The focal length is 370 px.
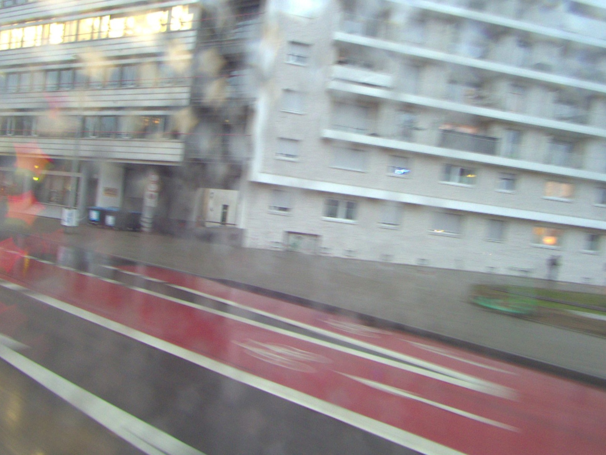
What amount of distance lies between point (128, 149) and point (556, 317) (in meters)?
23.3

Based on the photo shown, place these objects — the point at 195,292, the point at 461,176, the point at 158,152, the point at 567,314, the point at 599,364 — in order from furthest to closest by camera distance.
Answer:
the point at 461,176
the point at 158,152
the point at 567,314
the point at 195,292
the point at 599,364

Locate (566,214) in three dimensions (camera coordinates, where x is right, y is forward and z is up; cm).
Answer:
(1748, 2593, 81)

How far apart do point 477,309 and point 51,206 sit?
2963 centimetres

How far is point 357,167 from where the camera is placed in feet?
76.6

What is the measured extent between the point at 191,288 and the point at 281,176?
14281mm

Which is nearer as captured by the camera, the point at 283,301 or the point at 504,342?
the point at 504,342

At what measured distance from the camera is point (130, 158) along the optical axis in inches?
911

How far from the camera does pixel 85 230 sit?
21.4 meters

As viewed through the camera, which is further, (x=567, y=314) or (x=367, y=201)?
(x=367, y=201)

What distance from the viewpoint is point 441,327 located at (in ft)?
24.3

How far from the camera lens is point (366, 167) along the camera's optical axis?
2345 centimetres

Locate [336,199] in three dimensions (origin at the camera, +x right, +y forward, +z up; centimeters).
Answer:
(210, 2374, 167)

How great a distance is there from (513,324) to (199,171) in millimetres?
20258

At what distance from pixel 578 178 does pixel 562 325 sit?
21570 mm

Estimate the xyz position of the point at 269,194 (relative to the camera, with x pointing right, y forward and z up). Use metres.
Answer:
(-2.03, 22.72, 1.92)

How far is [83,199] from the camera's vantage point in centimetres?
2563

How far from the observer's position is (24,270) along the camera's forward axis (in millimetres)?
8147

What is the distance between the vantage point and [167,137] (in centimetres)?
2292

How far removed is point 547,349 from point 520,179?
70.9 feet

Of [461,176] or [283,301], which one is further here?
[461,176]

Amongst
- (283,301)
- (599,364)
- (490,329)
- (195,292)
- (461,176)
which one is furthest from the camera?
(461,176)

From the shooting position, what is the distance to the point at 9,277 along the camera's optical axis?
7.18 metres
